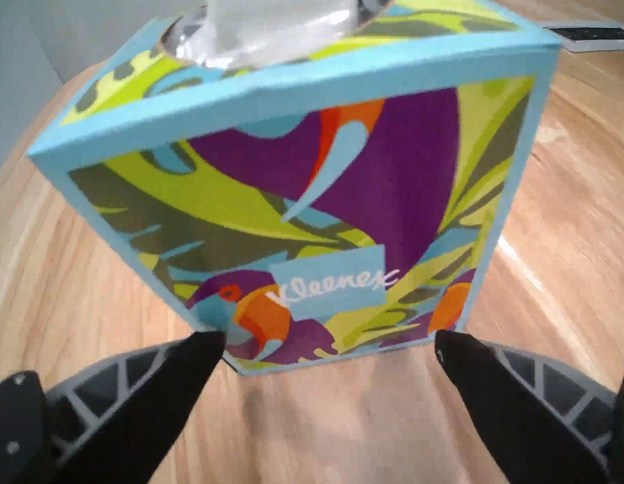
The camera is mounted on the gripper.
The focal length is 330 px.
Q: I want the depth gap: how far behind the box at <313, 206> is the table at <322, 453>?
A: 49 mm
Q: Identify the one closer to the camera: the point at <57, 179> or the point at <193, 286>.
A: the point at <57, 179>
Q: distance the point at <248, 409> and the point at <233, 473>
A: 27 mm
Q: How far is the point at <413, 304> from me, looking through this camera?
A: 118 mm
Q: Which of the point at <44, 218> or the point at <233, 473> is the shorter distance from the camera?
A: the point at <233, 473>
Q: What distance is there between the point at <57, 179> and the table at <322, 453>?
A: 132 mm
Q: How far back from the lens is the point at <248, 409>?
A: 144 mm
